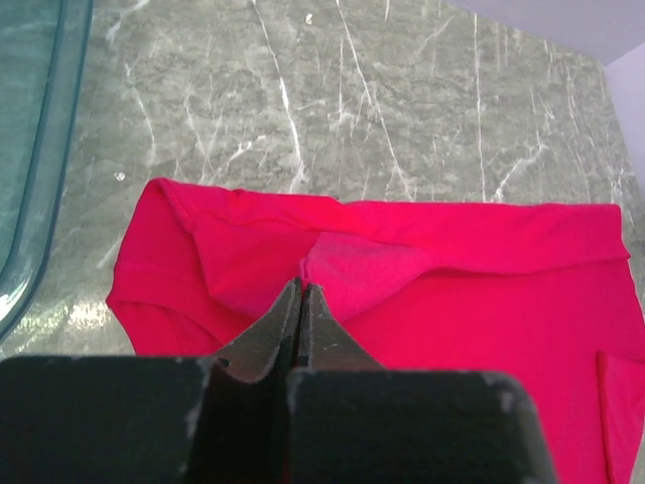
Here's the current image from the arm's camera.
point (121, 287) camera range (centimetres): 25.2
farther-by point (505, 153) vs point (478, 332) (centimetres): 10.2
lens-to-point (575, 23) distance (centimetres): 60.9
